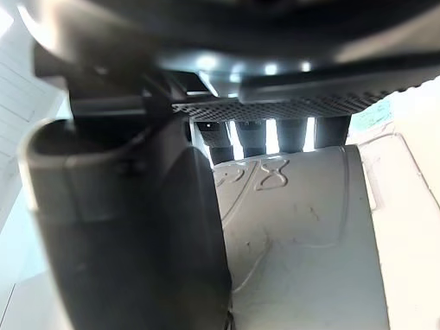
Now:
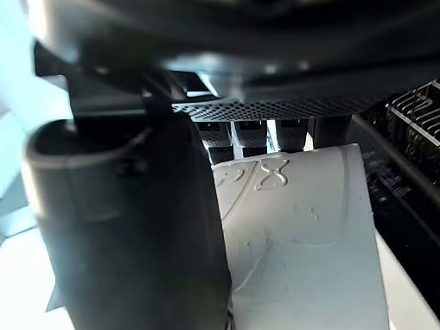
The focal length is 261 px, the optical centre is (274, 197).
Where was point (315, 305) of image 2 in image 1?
moved
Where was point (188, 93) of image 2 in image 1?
on the gripper
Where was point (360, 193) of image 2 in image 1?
moved
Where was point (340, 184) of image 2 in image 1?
moved
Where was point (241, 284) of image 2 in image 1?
moved
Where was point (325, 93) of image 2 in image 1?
on the gripper
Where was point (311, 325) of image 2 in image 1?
moved
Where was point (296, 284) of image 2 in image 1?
moved
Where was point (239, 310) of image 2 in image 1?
moved
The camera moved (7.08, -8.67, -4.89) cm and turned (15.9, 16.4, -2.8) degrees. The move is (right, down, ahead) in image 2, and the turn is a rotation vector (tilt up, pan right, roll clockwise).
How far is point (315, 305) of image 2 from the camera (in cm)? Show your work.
Match in image 1: it moved, so can't triangulate
Depth by eye ≈ 8.0 cm
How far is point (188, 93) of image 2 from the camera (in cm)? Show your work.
Match in image 1: it moves with the camera, so can't triangulate
Depth by eye ≈ 6.5 cm
